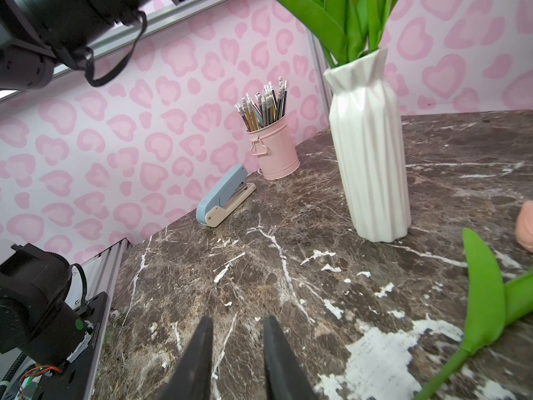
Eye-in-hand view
**Question:** In the left-right direction, how far is the pink pen cup located at <272, 142> from the fingers in centimeters? Round it.
**Answer:** right 7

**Question:** Please give the horizontal and the vertical move that line up the jaws with the white ribbed vase located at <365, 124>. (Unit: centimeters) Round it.
**Answer:** right 11 / up 6

**Question:** Can you tell how far the blue stapler located at <230, 192> is from the camera in centimeters? Round it. Number only.
**Answer:** 47

**Question:** does the tool need to go right to center on the blue stapler located at <230, 192>
Write 1 for yes and 0 for no.
**Answer:** 0

**Question:** How far ahead of the fingertips, along the gripper's axis, is the pink pen cup located at <272, 142> in centimeters? Round it. Number only.
**Answer:** 41

